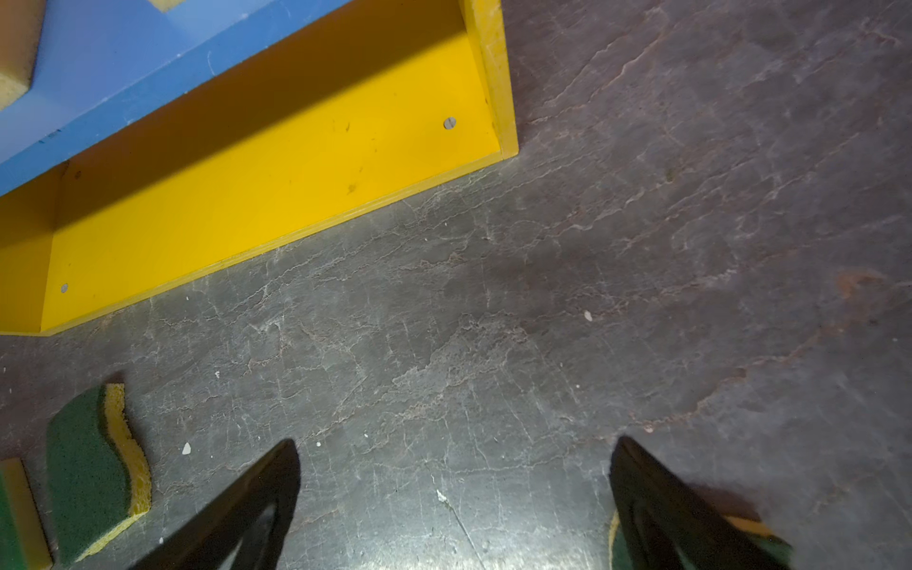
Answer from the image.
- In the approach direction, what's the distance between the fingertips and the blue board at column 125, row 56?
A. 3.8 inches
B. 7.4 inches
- A. 3.8 inches
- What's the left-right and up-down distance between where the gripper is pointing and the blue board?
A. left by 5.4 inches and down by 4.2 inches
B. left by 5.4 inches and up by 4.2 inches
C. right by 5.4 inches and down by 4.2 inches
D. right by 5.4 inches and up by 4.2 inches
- B. left by 5.4 inches and up by 4.2 inches
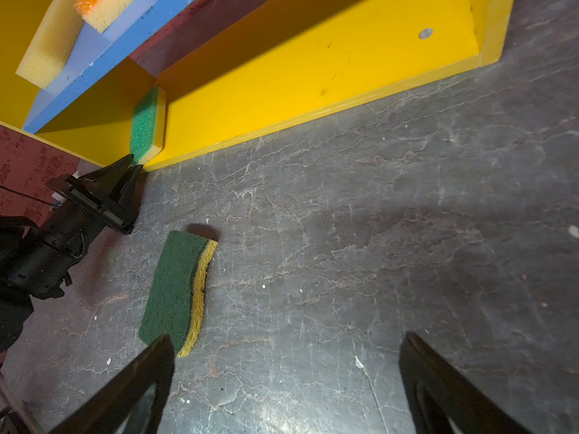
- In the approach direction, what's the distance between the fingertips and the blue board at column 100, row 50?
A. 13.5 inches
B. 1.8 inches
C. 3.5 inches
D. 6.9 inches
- D. 6.9 inches
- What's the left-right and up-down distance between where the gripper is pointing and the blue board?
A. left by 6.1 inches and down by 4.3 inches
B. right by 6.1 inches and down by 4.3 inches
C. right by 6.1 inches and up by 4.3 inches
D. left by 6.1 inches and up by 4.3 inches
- D. left by 6.1 inches and up by 4.3 inches
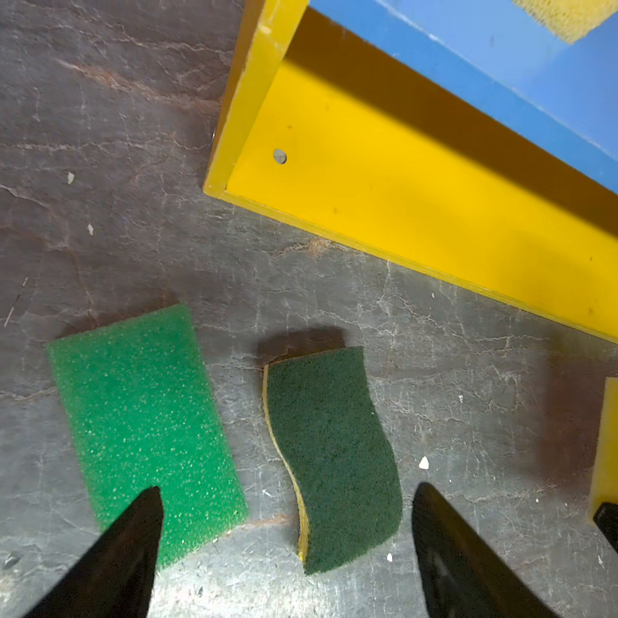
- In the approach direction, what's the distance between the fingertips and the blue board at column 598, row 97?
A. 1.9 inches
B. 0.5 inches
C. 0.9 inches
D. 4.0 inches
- D. 4.0 inches
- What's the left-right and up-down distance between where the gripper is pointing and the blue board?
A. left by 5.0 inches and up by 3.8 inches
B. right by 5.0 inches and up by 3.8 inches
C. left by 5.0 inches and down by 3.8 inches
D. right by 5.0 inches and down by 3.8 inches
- B. right by 5.0 inches and up by 3.8 inches
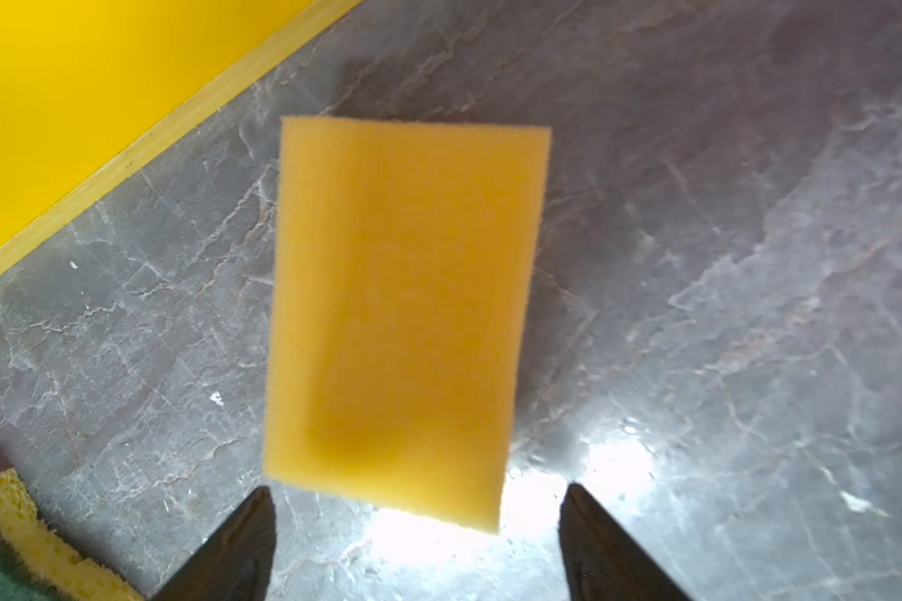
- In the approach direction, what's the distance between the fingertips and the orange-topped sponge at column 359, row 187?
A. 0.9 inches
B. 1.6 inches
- B. 1.6 inches
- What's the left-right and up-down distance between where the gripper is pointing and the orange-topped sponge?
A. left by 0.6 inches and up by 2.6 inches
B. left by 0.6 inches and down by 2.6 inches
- A. left by 0.6 inches and up by 2.6 inches
